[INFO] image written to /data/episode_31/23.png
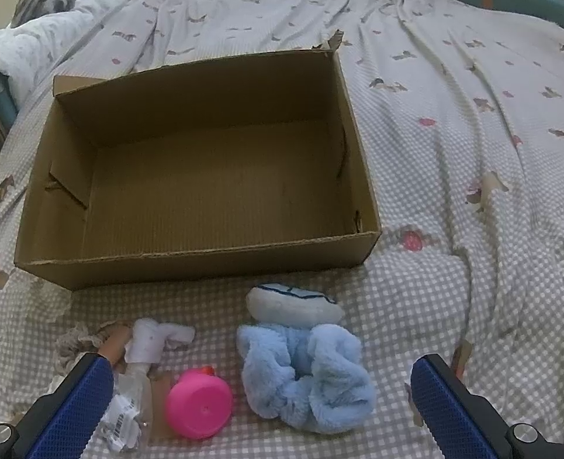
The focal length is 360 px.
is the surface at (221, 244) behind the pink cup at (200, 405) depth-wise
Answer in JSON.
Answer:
{"result": true}
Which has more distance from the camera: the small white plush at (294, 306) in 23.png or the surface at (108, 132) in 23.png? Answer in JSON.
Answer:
{"result": "surface at (108, 132) in 23.png"}
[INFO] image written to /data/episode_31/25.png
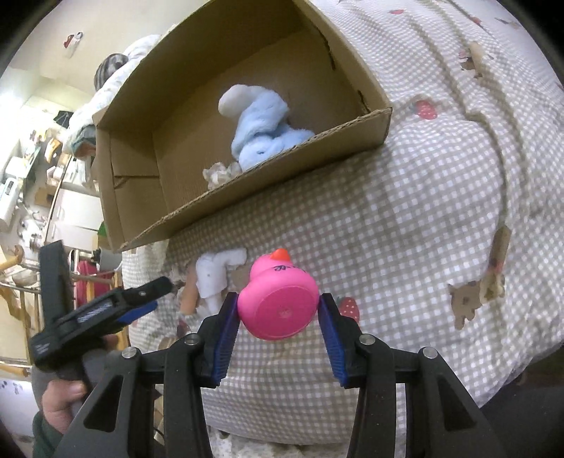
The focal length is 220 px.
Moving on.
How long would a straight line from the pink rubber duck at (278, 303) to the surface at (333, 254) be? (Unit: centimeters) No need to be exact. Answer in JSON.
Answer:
{"result_cm": 8}
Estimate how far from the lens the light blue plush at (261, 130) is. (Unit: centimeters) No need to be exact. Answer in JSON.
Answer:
{"result_cm": 16}
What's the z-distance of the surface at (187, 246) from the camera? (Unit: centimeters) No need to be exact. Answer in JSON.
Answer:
{"result_cm": 25}
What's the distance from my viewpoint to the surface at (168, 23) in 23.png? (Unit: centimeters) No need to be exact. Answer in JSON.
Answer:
{"result_cm": 100}
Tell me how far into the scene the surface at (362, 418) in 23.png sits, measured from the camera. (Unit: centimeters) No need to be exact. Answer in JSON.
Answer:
{"result_cm": 18}
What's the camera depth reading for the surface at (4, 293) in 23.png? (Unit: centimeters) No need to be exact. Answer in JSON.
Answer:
{"result_cm": 30}
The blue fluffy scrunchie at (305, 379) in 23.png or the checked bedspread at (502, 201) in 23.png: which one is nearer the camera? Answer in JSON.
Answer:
{"result": "blue fluffy scrunchie"}
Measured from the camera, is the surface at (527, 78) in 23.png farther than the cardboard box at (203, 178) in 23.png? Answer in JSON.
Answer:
{"result": true}
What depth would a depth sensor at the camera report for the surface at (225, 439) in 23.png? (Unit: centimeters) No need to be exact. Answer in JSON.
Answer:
{"result_cm": 20}
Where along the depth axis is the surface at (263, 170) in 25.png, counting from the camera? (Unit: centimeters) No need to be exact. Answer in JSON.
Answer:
{"result_cm": 13}
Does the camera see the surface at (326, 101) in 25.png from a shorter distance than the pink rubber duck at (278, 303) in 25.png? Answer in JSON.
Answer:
{"result": false}
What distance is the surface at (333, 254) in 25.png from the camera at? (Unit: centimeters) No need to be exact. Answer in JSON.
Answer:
{"result_cm": 16}
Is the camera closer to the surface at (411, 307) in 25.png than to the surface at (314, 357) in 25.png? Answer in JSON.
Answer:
{"result": true}
